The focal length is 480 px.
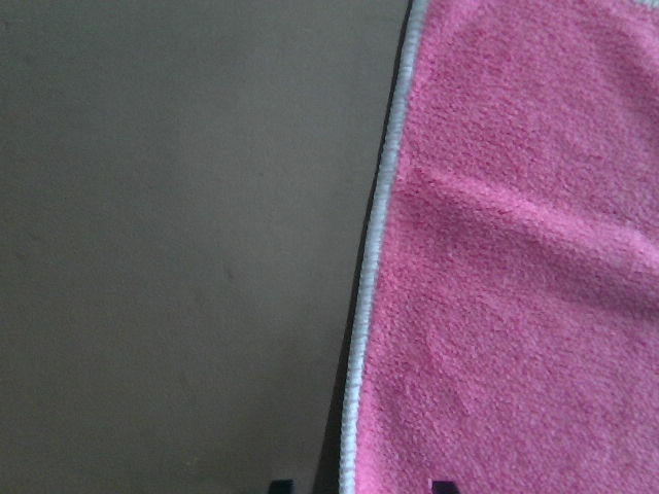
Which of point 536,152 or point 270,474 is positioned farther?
point 536,152

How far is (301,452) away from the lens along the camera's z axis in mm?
166

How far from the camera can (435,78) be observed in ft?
0.608

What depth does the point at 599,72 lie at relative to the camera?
19.2 centimetres

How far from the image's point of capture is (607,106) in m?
0.190

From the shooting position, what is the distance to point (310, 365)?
0.169 metres

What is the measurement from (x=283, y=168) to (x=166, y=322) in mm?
69

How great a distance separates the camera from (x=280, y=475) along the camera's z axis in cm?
16.4

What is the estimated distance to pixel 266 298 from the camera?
17.0cm

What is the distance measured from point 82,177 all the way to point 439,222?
0.423 feet

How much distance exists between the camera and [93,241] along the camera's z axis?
0.548ft

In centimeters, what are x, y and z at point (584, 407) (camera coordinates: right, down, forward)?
(9.3, 5.8, 17.5)

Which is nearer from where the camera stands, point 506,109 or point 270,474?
point 270,474

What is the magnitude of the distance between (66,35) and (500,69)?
16.4cm

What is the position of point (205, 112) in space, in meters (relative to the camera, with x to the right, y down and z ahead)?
(-0.046, -0.050, 0.176)

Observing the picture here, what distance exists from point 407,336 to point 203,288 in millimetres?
74

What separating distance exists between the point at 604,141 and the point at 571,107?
0.061ft

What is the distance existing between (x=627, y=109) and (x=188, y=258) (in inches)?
7.10

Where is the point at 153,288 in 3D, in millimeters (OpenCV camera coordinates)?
(-61, 14, 167)

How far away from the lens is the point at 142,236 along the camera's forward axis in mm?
169
